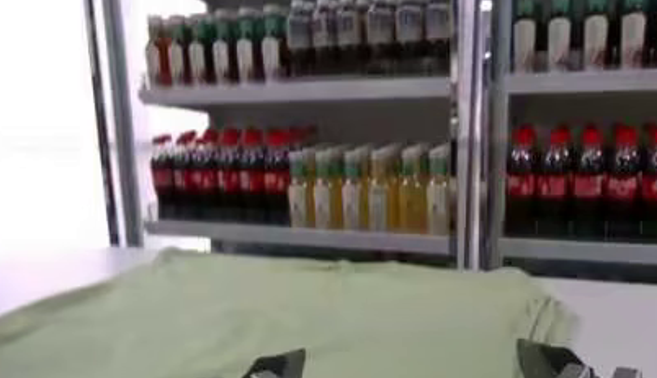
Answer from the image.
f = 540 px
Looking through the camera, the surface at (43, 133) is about 93 inches away.
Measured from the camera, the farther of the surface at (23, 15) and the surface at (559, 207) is the surface at (23, 15).
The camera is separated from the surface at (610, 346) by 14 inches.
